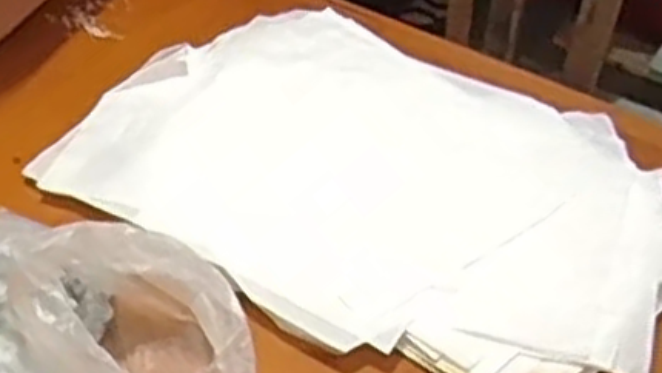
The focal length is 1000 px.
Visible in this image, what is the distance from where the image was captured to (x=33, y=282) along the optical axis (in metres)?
0.62

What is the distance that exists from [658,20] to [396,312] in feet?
4.03

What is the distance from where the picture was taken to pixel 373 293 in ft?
2.43

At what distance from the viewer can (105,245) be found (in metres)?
0.65

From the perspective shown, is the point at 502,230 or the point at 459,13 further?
the point at 459,13

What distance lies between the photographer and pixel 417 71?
2.998 ft

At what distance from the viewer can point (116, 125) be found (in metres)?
0.85

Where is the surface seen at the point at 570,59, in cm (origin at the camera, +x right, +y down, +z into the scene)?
(42.1, -22.7, 184.9)

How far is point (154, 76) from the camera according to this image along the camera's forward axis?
0.89 metres

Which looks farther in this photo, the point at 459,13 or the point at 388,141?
the point at 459,13

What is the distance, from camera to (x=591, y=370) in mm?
686

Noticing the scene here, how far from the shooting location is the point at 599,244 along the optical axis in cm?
76.1

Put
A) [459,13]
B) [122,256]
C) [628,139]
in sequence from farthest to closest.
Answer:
[459,13], [628,139], [122,256]

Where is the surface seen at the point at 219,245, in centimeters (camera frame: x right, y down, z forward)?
(-8.6, 4.5, 76.5)

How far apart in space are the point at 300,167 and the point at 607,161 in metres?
0.25

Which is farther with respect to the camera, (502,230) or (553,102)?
(553,102)

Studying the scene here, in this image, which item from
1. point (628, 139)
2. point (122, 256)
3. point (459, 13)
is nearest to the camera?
point (122, 256)

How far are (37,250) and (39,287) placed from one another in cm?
2.4

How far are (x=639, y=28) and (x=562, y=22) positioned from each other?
0.518 ft

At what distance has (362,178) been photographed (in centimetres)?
81.9

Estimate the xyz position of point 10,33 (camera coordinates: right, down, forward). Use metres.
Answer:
(-0.323, -0.155, 0.978)

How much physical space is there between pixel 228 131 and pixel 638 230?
333 millimetres

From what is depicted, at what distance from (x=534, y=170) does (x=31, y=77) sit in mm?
470
